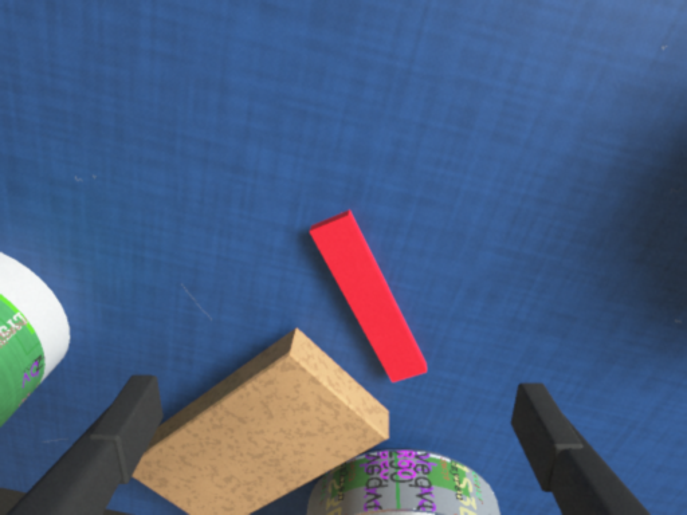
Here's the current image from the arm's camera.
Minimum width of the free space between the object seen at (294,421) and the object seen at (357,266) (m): 0.013 m
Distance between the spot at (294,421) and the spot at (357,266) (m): 0.066 m
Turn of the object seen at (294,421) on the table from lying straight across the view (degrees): 42°
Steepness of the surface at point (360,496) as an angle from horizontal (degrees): 90°
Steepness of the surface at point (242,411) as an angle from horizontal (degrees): 0°
